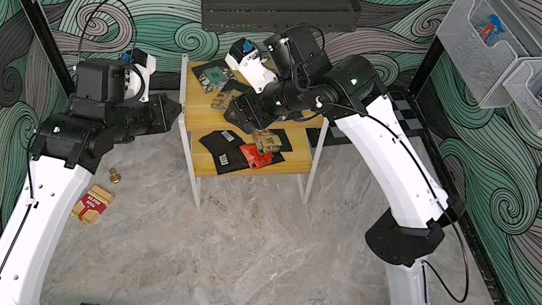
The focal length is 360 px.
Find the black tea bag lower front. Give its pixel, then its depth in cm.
(233, 159), 86.0 cm
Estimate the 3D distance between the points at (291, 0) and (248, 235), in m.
0.632
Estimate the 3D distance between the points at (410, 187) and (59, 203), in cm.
44.1
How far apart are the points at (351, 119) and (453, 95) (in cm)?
79.3
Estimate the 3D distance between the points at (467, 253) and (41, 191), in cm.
96.1
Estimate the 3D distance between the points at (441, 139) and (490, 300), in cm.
47.6
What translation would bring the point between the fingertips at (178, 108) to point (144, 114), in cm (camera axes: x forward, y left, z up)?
-11.0, 4.1, -1.3
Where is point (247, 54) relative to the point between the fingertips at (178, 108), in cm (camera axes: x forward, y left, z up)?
-10.6, -12.8, 8.6
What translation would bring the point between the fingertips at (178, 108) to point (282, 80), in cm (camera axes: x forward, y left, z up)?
-12.6, -18.3, 4.1
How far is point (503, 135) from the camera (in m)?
0.882
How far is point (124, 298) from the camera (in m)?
0.816
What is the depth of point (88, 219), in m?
0.915
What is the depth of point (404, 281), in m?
0.572
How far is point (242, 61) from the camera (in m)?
0.595
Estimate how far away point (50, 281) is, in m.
0.839
